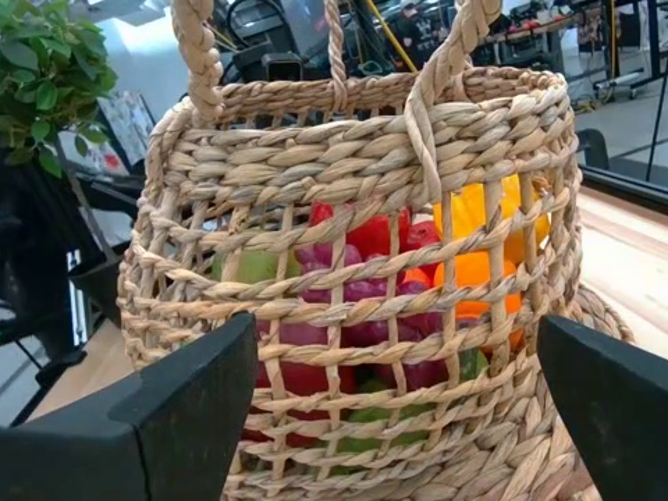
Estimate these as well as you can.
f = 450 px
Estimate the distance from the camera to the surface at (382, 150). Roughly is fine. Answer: around 0.18 m
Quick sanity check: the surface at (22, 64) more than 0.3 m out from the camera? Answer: yes
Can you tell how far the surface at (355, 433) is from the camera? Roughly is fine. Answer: around 0.17 m
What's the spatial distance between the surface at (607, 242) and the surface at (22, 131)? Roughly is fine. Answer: around 0.67 m
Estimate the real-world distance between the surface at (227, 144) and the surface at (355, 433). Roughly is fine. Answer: around 0.13 m
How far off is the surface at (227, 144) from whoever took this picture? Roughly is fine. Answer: around 0.20 m
